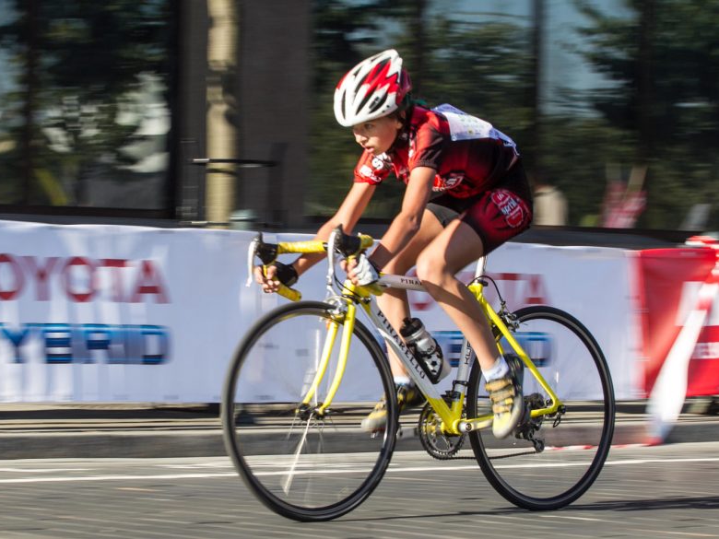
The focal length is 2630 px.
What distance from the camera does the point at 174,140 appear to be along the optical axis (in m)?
23.6

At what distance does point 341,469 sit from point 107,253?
23.4ft

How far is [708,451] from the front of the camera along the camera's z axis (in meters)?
18.0

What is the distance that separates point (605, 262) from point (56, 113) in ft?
18.6

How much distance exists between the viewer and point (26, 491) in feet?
41.0

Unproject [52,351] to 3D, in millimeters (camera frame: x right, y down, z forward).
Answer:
(-1957, 522, 16750)

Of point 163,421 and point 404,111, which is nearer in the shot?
point 404,111

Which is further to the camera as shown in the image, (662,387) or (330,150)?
(330,150)

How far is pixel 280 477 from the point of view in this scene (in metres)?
10.1

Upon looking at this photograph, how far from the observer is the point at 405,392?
10729 millimetres

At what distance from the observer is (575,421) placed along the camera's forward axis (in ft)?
34.8

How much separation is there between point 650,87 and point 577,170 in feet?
4.21

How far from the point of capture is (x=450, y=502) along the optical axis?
11.8 metres

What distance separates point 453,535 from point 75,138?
45.1ft

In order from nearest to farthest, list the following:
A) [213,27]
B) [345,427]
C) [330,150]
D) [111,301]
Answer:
[345,427] → [111,301] → [213,27] → [330,150]

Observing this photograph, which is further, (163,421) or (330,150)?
(330,150)

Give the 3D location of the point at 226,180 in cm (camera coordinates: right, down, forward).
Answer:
(-104, -70, 2049)

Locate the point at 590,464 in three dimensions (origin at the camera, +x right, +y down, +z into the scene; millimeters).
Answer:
(1053, 891, 12017)

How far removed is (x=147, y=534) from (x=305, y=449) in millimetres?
764

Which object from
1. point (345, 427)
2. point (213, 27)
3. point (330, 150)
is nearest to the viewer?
point (345, 427)

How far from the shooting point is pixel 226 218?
66.3 feet

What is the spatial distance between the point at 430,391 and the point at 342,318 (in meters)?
0.63

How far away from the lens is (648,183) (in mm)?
27276
